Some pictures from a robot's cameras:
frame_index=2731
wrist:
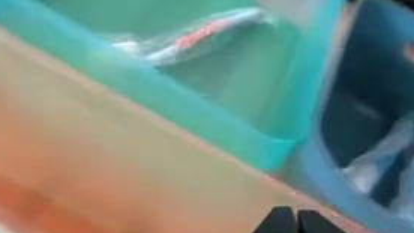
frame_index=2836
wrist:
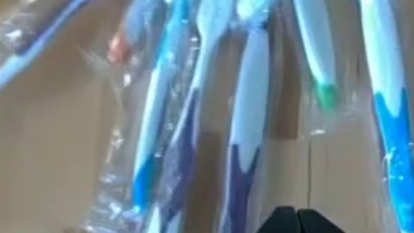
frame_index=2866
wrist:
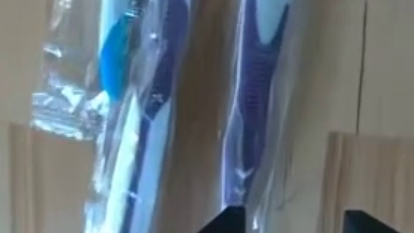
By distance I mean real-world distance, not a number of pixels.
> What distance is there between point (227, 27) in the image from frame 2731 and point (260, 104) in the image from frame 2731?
7.0 cm
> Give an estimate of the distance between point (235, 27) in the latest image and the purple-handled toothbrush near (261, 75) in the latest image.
1.6 cm
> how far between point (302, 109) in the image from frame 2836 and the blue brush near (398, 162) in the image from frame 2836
4.6 cm
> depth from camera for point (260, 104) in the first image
32.5 cm
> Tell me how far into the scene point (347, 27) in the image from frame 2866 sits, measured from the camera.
13.7 cm
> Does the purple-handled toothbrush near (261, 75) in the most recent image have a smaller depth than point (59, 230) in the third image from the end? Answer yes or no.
yes
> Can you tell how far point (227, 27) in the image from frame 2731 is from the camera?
36.0 cm
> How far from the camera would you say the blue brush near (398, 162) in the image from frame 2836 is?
19.4 cm
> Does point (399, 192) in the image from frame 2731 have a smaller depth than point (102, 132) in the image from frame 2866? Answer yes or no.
no
